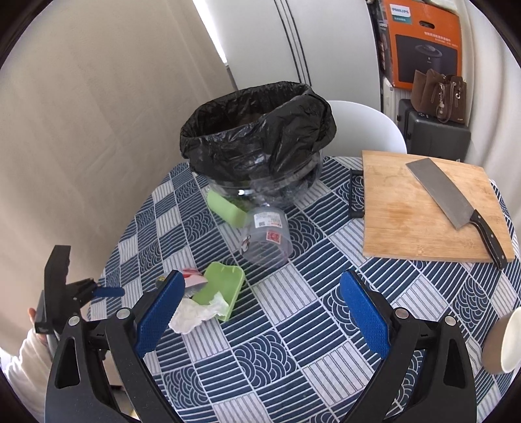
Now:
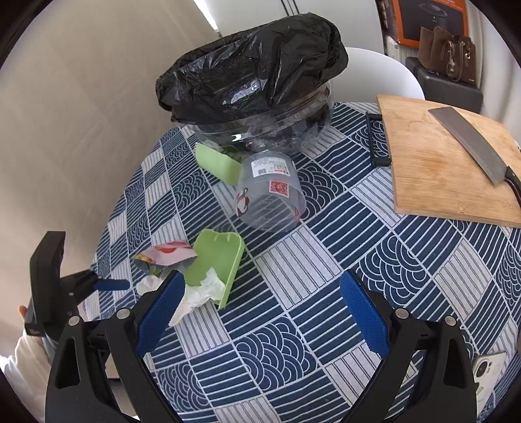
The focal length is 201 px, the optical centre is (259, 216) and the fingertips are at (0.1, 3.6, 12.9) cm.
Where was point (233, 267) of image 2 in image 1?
[236, 292]
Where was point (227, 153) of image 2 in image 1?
[233, 201]
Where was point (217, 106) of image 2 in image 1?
[231, 169]
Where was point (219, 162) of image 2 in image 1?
[228, 209]
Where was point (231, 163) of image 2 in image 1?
[237, 211]
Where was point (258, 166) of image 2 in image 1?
[259, 218]
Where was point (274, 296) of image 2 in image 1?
[265, 315]
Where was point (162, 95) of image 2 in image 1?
[186, 150]
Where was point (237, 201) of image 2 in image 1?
[242, 243]
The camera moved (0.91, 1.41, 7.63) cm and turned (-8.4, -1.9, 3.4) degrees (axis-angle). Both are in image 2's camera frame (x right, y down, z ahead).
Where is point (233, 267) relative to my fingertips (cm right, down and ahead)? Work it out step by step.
Same point in image 1: (236, 292)
Lens distortion: small
Without the rotation = (236, 292) rotated by (8.4, 1.9, -3.4) degrees = (247, 261)
Disparity in x = 247 - 233 = 14 px
Pixels from centre = 247 - 259 = -12 px
Depth = (focal length × move right - pixels from centre × move ahead) / disparity = (201 × 0.91 - (-12) × 7.63) / 14 = (182.91 - (-91.56)) / 14 = 274.47 / 14 = 19.6 cm
Right of the camera = (x - centre x) × depth / focal length = (233 - 259) × 19.6 / 201 = -2.5 cm
Down from the camera = (y - centre y) × depth / focal length = (267 - 216) × 19.6 / 201 = 5.0 cm
From the fingertips = (right, down, depth) - fingertips = (-2.5, 5.0, 19.6) - (0.1, 3.6, 12.9) = (-2.6, 1.4, 6.7) cm
Between the fingers? no
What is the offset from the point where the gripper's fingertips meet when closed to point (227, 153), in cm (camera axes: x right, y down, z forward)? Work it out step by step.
Same point in image 1: (233, 201)
Lens distortion: too large to triangulate
Depth ≈ 26.0 cm
Right of the camera ≈ -4.4 cm
Down from the camera ≈ -8.5 cm
From the fingertips = (right, down, depth) - fingertips = (-4.4, -8.5, 26.0) - (0.1, 3.6, 12.9) = (-4.5, -12.1, 13.1) cm
Between the fingers? no
